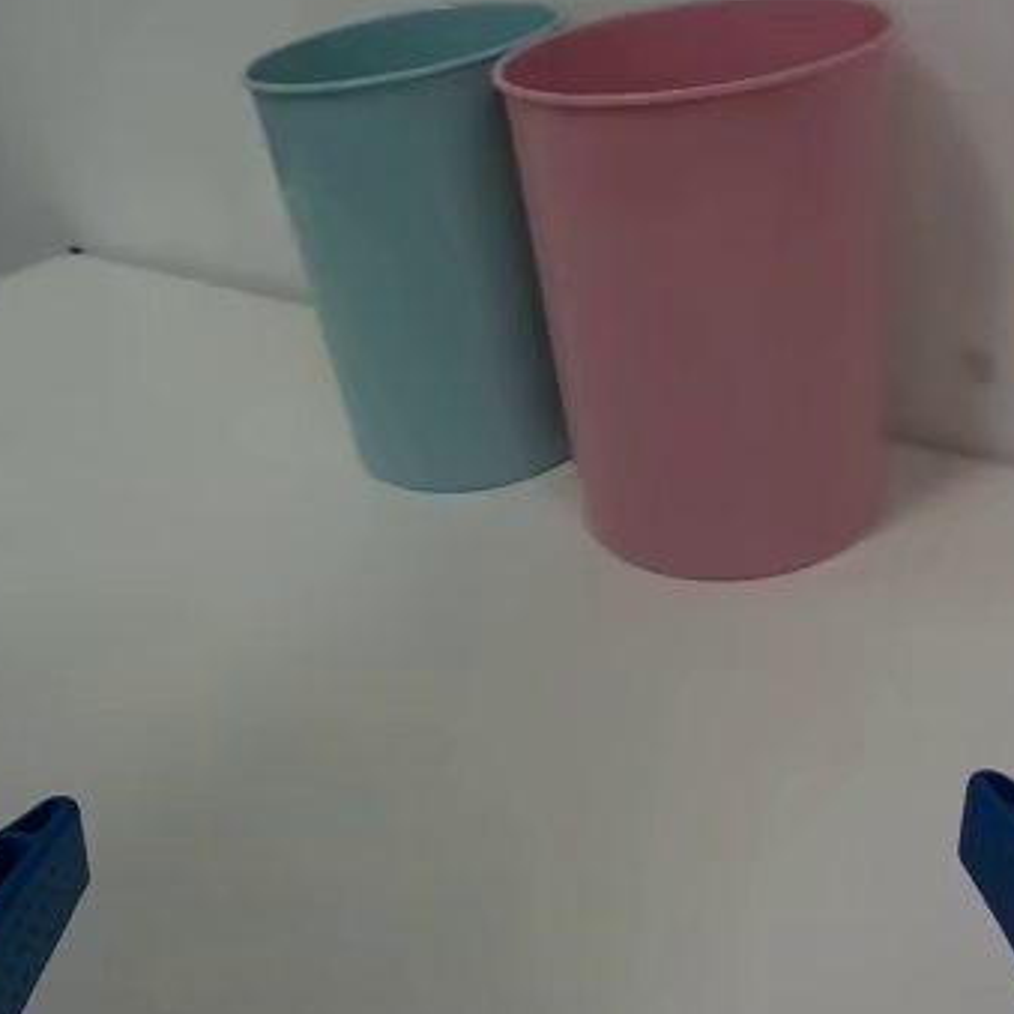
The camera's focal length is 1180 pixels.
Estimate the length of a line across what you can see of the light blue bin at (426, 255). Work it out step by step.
Physical span ≈ 26.2 cm
Edge pixels: (401, 12), (411, 490)
Span in pixels = √((411 − 401)² + (490 − 12)²) = 478 px
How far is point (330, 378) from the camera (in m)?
0.786
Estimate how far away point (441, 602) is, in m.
0.554
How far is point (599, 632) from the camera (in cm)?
51.6
